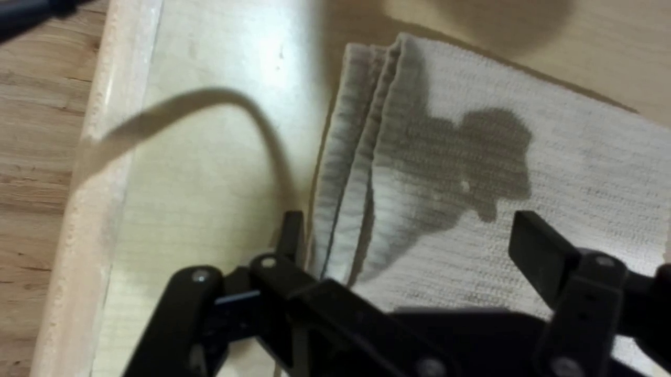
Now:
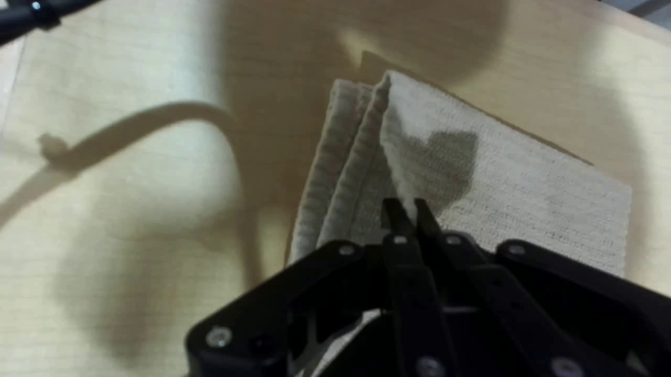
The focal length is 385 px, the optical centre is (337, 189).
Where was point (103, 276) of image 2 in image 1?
[228, 229]
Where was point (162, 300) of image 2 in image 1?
hidden
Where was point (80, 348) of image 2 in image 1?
hidden
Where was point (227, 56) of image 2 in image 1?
[330, 29]
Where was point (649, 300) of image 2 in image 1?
on the gripper
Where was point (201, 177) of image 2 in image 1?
[308, 143]
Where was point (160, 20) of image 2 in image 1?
out of view
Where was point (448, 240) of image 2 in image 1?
on the gripper
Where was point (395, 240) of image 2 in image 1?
on the gripper
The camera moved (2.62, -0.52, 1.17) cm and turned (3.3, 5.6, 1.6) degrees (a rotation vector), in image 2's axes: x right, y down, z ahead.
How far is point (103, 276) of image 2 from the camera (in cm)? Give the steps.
Match in image 1: (228, 229)
Lens distortion: small
With the camera's turn undone = (228, 229) rotated by (-3.3, -5.6, -1.6) degrees = (187, 257)
Disparity in x = 187 - 103 = 84 px
Pixels from centre = 187 - 337 = -150 px
Depth = (focal length · move right - pixels from centre · move ahead) / disparity = (385 · 2.62 - (-150) · 1.17) / 84 = (1008.7 - (-175.5)) / 84 = 1184.2 / 84 = 14.1 cm
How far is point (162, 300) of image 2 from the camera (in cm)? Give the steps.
Match in image 1: hidden, so can't triangulate
Estimated depth ≈ 14.9 cm
